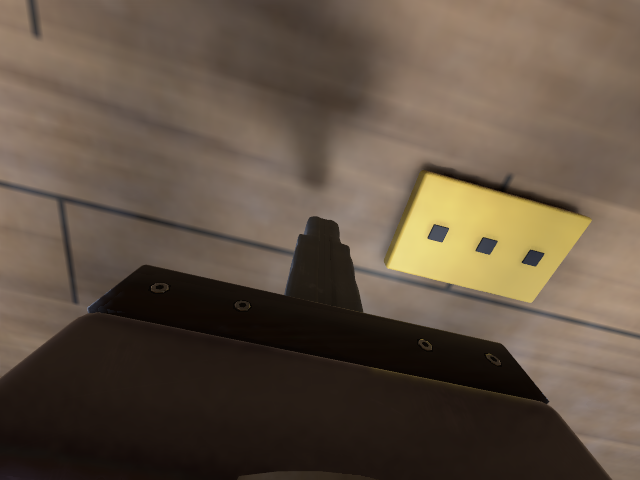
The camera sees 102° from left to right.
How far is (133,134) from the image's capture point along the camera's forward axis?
207mm

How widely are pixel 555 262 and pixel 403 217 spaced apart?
0.470ft

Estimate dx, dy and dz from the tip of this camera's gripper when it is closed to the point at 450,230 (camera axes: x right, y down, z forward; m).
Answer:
(0.111, -0.004, 0.035)

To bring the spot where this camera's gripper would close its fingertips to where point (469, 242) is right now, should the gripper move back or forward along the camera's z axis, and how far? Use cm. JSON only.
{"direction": "forward", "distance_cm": 3.9}

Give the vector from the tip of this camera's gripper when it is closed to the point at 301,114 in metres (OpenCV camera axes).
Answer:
(-0.014, -0.092, 0.014)

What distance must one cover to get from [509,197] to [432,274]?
8.7 centimetres

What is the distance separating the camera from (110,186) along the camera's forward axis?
8.84 inches

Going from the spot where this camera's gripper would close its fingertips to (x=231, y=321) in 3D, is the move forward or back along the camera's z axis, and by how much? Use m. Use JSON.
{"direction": "back", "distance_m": 0.124}

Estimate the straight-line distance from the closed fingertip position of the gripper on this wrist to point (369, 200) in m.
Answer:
0.067

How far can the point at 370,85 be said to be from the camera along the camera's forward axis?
191mm

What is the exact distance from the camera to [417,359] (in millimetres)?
66

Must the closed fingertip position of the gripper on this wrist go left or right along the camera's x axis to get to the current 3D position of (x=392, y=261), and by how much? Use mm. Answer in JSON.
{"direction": "right", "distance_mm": 65}

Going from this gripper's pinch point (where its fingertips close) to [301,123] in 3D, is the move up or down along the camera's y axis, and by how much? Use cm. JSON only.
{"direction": "up", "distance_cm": 8.6}

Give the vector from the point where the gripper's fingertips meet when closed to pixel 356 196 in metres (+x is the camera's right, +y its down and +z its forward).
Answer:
(0.032, -0.033, 0.040)

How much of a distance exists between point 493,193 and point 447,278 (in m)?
0.082

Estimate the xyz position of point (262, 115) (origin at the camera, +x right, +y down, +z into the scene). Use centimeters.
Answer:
(-4.4, -9.6, 20.1)

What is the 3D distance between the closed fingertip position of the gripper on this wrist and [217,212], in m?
0.105

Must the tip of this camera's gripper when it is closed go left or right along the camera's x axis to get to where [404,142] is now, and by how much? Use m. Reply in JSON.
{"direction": "right", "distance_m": 0.067}

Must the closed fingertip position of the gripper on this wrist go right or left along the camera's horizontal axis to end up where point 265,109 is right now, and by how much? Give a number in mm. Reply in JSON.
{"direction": "left", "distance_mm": 42}

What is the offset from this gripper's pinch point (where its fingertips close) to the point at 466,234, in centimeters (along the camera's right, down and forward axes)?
(12.5, 0.0, 3.6)
